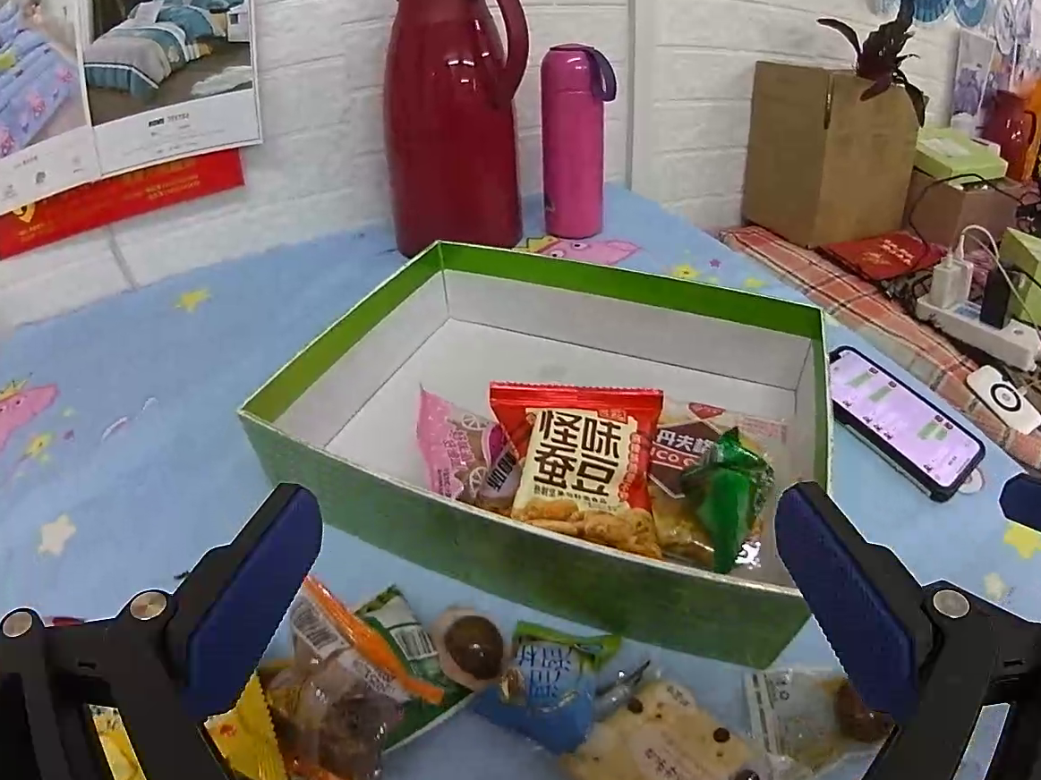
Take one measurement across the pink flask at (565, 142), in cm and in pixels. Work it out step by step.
Actual size ≈ 6.1 cm
Opposite edges: (542, 142), (603, 142)
Size in pixels = 603 − 542 = 61 px
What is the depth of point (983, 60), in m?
0.88
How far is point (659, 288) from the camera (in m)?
0.35
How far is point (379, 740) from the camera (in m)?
0.14
